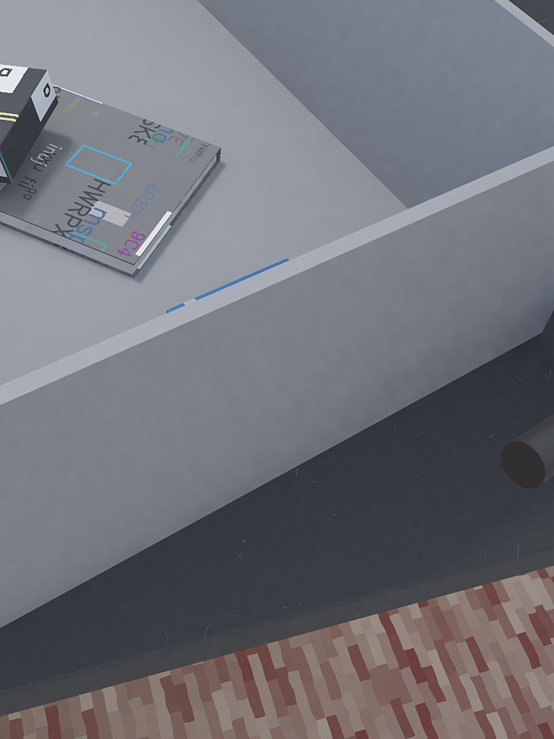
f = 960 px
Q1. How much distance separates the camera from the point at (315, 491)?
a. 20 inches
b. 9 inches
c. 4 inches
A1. a

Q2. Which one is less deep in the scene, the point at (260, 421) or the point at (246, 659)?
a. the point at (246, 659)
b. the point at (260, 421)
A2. b

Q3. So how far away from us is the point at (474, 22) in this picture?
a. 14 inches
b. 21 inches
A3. b

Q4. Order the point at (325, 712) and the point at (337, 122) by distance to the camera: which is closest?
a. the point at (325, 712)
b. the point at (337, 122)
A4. b

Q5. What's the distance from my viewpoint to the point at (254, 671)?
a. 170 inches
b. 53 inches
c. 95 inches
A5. b

